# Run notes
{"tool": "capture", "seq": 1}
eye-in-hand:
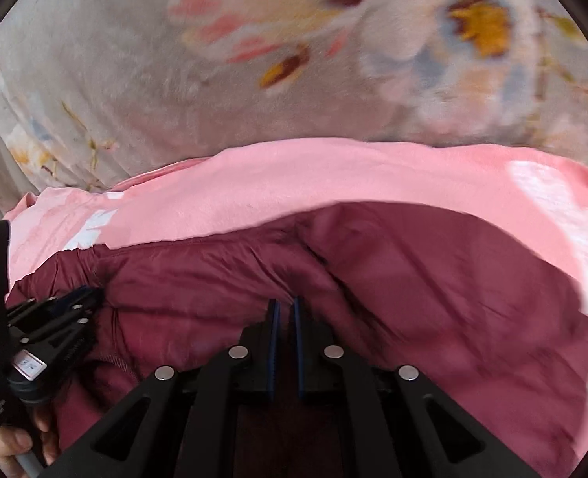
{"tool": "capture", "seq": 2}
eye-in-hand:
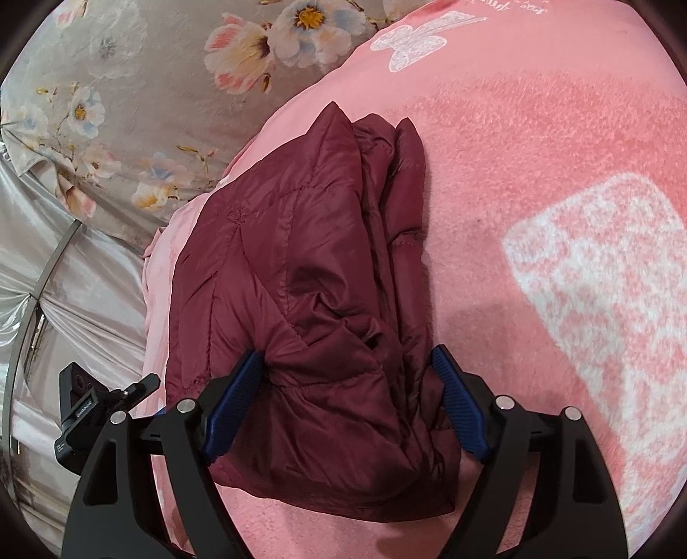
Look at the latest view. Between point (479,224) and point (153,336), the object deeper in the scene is point (153,336).
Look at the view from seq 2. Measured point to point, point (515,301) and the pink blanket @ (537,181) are 7.0 cm apart.
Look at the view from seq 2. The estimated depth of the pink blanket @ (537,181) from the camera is 10.7 cm.
